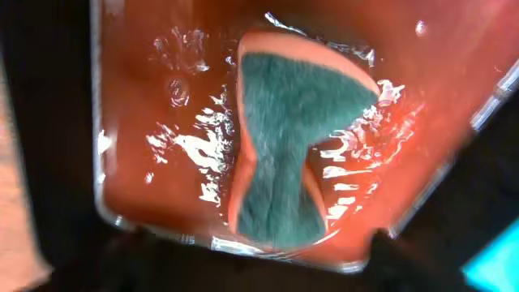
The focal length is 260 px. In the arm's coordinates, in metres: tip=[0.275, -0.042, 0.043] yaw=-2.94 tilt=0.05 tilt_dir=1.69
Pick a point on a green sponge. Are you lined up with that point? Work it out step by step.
Green sponge: pixel (296, 154)
Going straight down, the gripper lands at: (258, 195)
Error right in the picture ~ 0.015 m
Error up in the picture ~ 0.022 m
Picture right, in the arm's axes = (cos(yaw), sin(yaw)) = (cos(-2.94), sin(-2.94)) = (-0.980, -0.200)
Picture up, in the arm's axes = (-sin(yaw), cos(yaw)) = (0.200, -0.980)
Move = error right * picture right + error up * picture up = 0.015 * (-0.980, -0.200) + 0.022 * (0.200, -0.980) = (-0.010, -0.025) m
New position = tip + move = (0.275, -0.042) + (-0.010, -0.025) = (0.265, -0.067) m
Distance to move = sqrt((-0.010)**2 + (-0.025)**2) = 0.027 m
Lined up (within 0.02 m)? 0.027 >= 0.02, so no
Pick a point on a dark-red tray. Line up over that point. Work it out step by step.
Dark-red tray: pixel (154, 96)
Going straight down, the gripper lands at: (258, 195)
Error right in the picture ~ -0.049 m
Error up in the picture ~ 0.036 m
Picture right, in the arm's axes = (cos(yaw), sin(yaw)) = (cos(-2.94), sin(-2.94)) = (-0.980, -0.200)
Picture up, in the arm's axes = (-sin(yaw), cos(yaw)) = (0.200, -0.980)
Move = error right * picture right + error up * picture up = -0.049 * (-0.980, -0.200) + 0.036 * (0.200, -0.980) = (0.055, -0.025) m
New position = tip + move = (0.275, -0.042) + (0.055, -0.025) = (0.330, -0.067) m
Distance to move = sqrt(0.055**2 + (-0.025)**2) = 0.060 m
Lined up before the move (within 0.02 m)? 0.060 >= 0.02, so no
